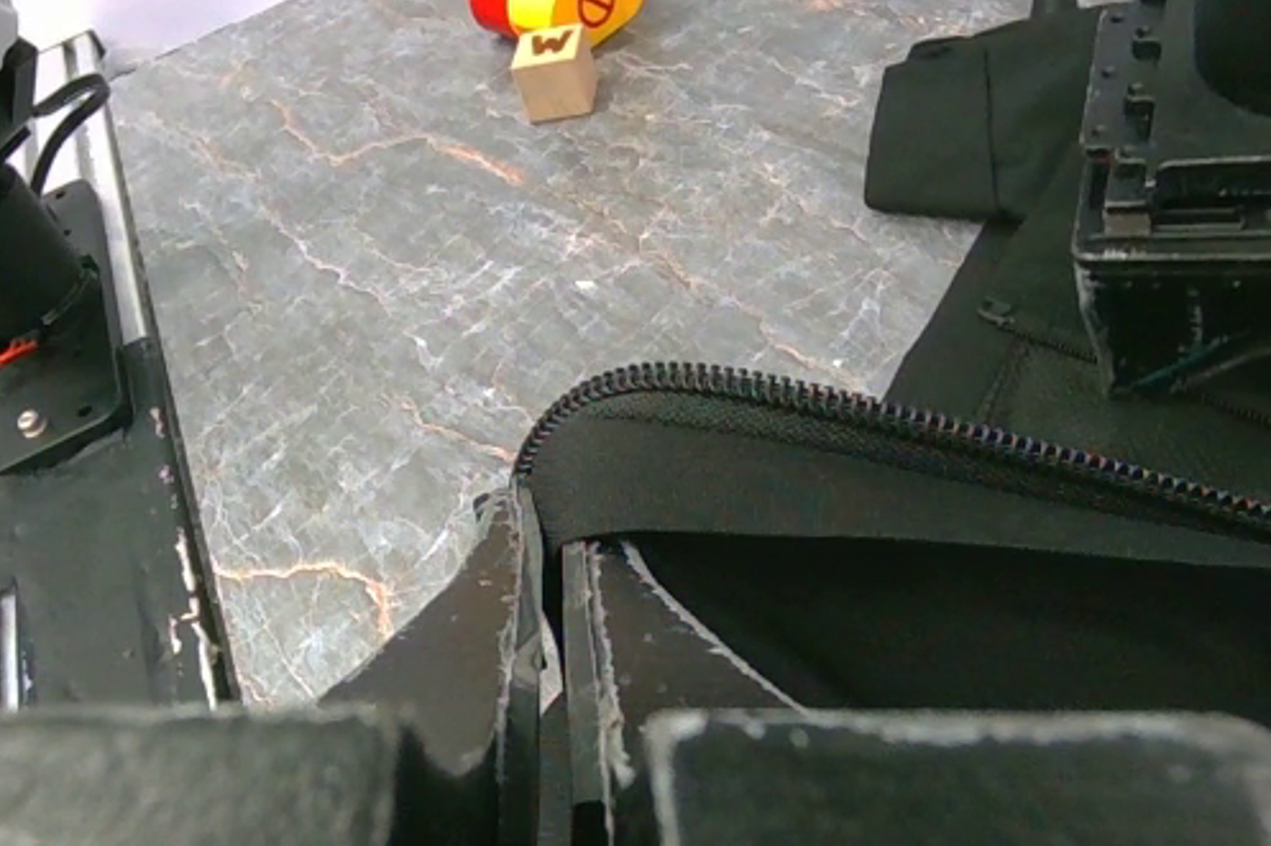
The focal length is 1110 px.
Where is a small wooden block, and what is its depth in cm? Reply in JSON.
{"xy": [553, 72], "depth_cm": 48.5}
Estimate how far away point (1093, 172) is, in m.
0.257
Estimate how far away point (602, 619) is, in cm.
9.7
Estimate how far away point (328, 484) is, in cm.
38.0
